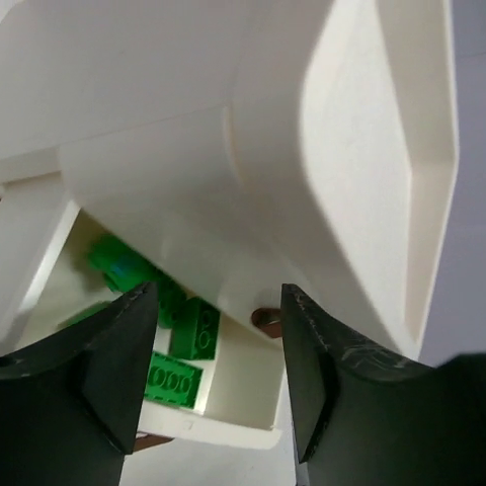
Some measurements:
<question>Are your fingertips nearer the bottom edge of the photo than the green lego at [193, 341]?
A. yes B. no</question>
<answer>B. no</answer>
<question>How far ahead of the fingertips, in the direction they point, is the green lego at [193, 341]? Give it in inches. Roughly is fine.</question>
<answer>2 inches</answer>
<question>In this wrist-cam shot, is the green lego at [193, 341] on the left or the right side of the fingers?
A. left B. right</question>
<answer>A. left</answer>
